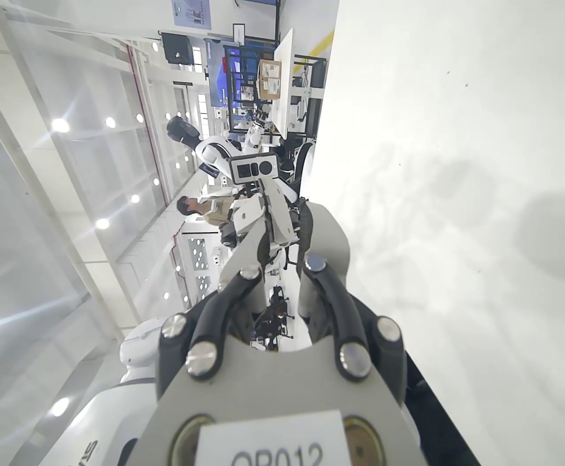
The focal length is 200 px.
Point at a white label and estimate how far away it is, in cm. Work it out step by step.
Position in the image: (312, 439)
Endpoints: (198, 437), (345, 437)
Apparent size = 345 − 198 = 147 px
Real size ≈ 3.3 cm
Distance from the camera = focal length × real size ÷ apparent size = 200 × 3.3 ÷ 147 = 4.5 cm
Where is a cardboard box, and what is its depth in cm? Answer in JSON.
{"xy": [269, 68], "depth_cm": 142.9}
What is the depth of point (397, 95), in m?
0.255
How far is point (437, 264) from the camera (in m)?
0.202
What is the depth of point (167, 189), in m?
5.917
